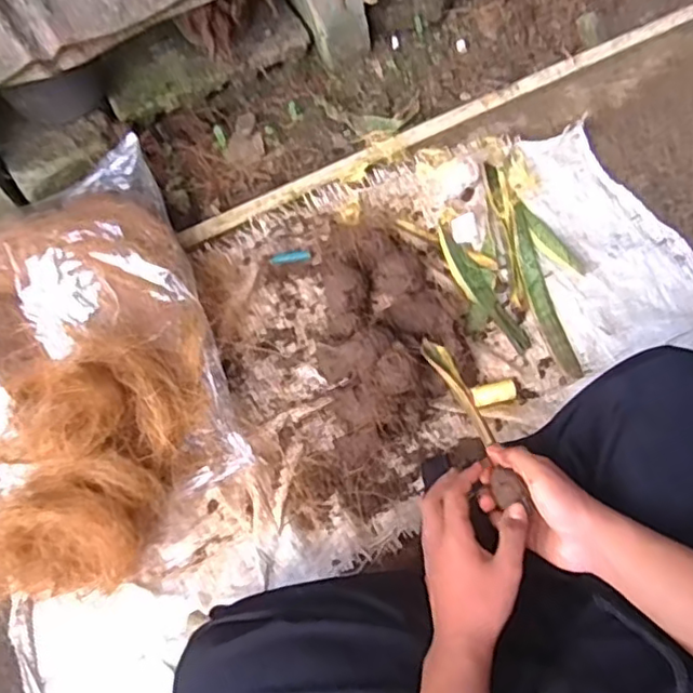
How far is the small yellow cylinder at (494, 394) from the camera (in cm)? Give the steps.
Edge pixels: (473, 399), (517, 390)
Real size ≈ 5.5 cm
Size in pixels = √((517 − 473)² + (399 − 390)²) = 45 px
Focal length ≈ 670 px
Depth = focal length × real size / size in pixels = 670 × 5.5 / 45 = 81.9 cm
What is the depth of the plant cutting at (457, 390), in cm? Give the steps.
Edge pixels: (425, 339), (496, 442)
Real size ≈ 12.0 cm
Size in pixels = √((496 − 425)² + (442 − 339)²) = 125 px
Depth = focal length × real size / size in pixels = 670 × 12.0 / 125 = 64.3 cm
